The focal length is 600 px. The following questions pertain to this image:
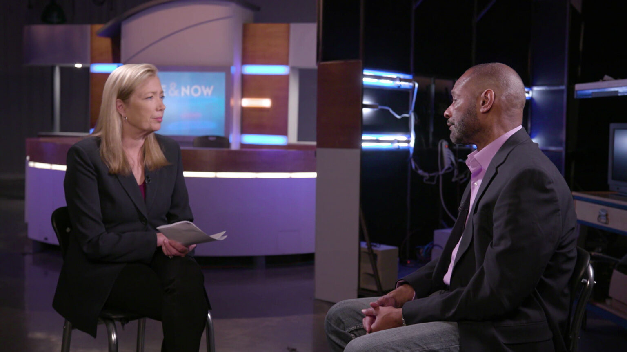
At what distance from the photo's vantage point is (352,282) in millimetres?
4387

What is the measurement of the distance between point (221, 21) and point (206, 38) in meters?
0.31

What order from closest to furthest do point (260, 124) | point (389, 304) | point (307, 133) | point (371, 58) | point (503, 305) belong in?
point (503, 305) < point (389, 304) < point (371, 58) < point (260, 124) < point (307, 133)

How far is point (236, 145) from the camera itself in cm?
861

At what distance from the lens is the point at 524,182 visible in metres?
1.56

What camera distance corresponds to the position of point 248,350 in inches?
135

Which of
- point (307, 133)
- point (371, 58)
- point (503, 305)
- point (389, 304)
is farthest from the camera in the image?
point (307, 133)

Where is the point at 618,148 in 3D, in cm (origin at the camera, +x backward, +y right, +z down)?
(-404, 204, -18)

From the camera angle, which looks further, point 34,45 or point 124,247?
point 34,45

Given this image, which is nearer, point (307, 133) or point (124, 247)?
point (124, 247)

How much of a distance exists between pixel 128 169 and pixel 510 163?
55.8 inches

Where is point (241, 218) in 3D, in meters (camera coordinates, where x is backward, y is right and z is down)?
(-5.62, -0.67, 0.40)

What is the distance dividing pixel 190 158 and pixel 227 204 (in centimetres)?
54

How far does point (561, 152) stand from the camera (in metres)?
5.64

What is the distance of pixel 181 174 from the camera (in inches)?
101

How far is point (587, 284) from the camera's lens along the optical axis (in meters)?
1.75

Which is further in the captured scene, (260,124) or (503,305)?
(260,124)

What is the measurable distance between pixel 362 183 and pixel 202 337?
6.02 ft

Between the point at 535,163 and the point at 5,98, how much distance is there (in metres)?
14.2

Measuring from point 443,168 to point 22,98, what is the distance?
11.4m

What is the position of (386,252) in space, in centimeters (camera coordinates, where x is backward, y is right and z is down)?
(-453, 55, 58)

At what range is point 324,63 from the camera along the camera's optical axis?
448 centimetres

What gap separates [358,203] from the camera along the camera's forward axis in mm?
4301
